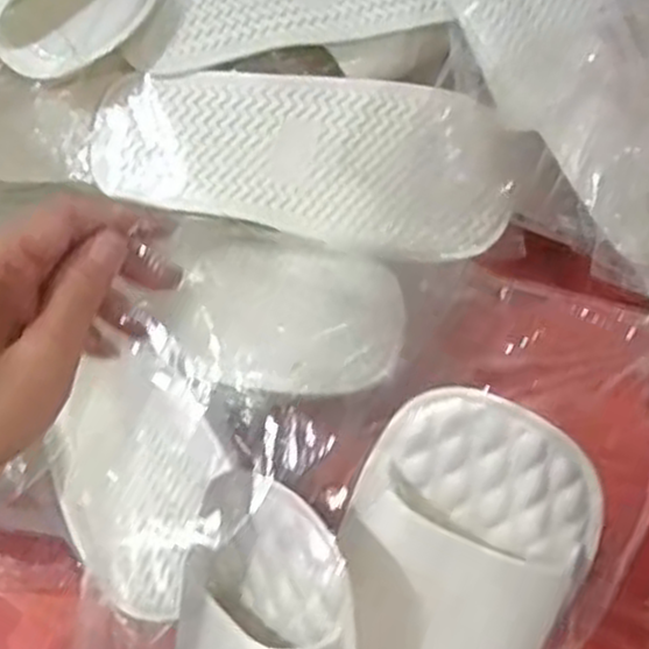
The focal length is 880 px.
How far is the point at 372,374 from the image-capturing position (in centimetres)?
50.7

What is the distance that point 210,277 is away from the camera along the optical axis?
0.523 metres

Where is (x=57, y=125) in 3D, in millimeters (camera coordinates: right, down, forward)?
(-174, -130, 567)

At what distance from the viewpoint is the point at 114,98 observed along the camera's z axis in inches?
21.93

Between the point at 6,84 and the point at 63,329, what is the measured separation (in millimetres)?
288

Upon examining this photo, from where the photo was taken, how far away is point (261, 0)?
0.572 metres

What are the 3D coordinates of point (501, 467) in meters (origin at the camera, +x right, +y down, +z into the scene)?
(0.080, 0.064, 0.398)

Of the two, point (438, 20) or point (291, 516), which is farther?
point (438, 20)

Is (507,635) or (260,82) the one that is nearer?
(507,635)

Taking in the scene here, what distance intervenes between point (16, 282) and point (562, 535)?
26.2 cm

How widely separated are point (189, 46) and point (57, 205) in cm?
26.3

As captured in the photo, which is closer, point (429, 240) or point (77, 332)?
point (77, 332)

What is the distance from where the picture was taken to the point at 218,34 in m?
0.560

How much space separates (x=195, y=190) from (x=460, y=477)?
0.253 m

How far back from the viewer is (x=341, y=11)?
0.571 metres

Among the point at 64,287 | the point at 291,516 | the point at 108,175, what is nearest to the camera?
the point at 64,287

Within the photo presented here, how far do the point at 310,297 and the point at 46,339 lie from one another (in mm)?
239

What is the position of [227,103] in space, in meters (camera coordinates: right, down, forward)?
(-0.061, -0.139, 0.548)

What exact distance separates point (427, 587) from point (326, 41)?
0.350m

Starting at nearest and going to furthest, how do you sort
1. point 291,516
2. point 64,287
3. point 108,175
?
point 64,287 < point 291,516 < point 108,175

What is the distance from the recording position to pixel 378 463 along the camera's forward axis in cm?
41.1

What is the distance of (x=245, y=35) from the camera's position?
0.561 m

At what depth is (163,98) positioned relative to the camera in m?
0.549
